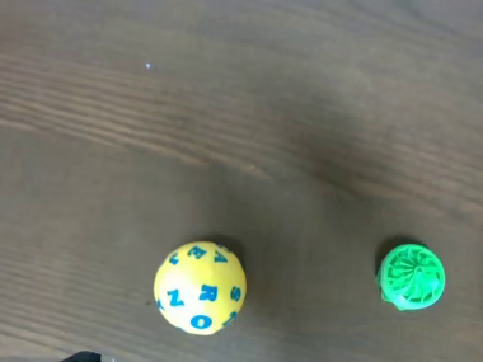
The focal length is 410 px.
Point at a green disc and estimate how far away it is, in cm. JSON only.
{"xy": [411, 278], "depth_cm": 32.2}
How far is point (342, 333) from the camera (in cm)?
33.3
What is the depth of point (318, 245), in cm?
35.6
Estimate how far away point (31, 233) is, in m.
0.339
